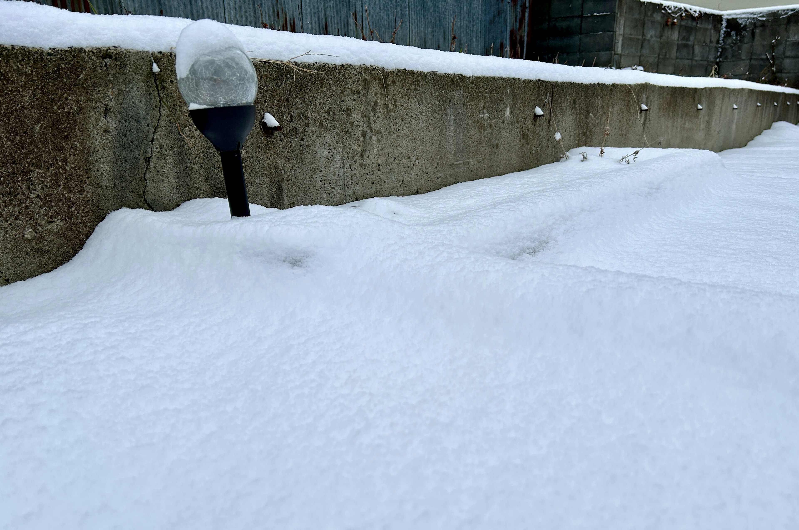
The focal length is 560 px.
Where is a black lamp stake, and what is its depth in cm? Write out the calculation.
Location: (228, 147)
Endpoints: (221, 107), (242, 217)
Span in pixels = √((242 − 221)² + (217 − 107)²) = 112 px
True span ≈ 15.0 cm
Distance from the camera = focal length × true span ÷ span in pixels = 560 × 15.0 ÷ 112 = 75.0 cm
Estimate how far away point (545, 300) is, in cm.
62.4
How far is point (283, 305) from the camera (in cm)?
67.6
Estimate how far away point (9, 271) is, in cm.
76.7
